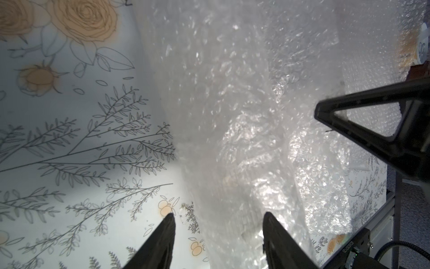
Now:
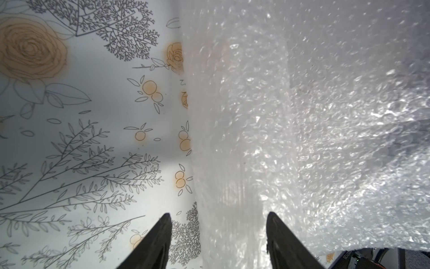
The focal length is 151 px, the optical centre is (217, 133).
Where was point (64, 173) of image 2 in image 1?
[107, 133]
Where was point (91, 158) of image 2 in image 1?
[130, 122]
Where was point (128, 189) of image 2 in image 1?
[160, 156]
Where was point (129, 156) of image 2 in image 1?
[163, 125]
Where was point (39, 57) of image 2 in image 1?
[93, 20]
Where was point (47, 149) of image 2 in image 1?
[94, 108]
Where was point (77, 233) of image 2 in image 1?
[114, 191]
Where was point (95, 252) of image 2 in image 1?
[128, 211]
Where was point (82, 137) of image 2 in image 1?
[124, 102]
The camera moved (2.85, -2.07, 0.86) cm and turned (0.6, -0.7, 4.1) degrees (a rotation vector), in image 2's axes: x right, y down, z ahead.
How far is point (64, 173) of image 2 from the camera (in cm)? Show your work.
In image 1: (107, 133)
Lens distortion: small
Corrected for the turn = (107, 133) rotated by (-0.6, 0.7, -4.1) degrees = (110, 142)
Parallax in x = 110 - 64 = 46 px
Pixels from centre = 110 - 217 = -107 px
Depth = (focal length * move right - pixels from centre * move ahead) / parallax = (151 * 2.85 - (-107) * 0.86) / 46 = (430.35 - (-92.02)) / 46 = 522.37 / 46 = 11.4 cm
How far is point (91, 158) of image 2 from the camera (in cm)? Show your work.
In image 1: (130, 122)
Lens distortion: small
Corrected for the turn = (130, 122) rotated by (-0.6, 0.7, -4.1) degrees = (132, 130)
Parallax in x = 132 - 91 = 41 px
Pixels from centre = 132 - 217 = -85 px
Depth = (focal length * move right - pixels from centre * move ahead) / parallax = (151 * 2.85 - (-85) * 0.86) / 41 = (430.35 - (-73.1)) / 41 = 503.45 / 41 = 12.3 cm
